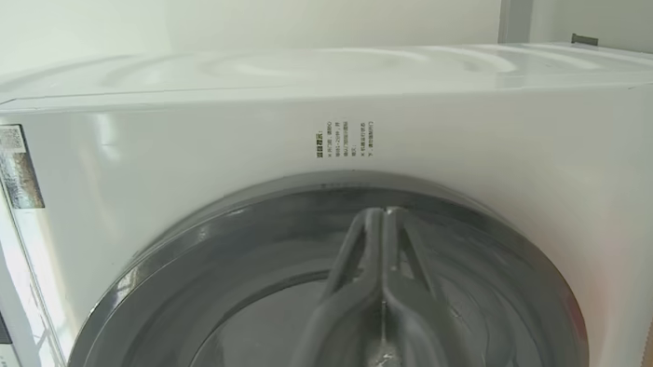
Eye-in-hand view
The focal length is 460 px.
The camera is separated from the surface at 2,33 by ninety-two centimetres.
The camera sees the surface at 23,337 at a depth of forty-eight centimetres.
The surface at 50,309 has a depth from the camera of forty-four centimetres.
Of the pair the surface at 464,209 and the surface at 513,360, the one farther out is the surface at 513,360.
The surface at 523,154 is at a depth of thirty-nine centimetres.
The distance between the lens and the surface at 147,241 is forty-one centimetres.
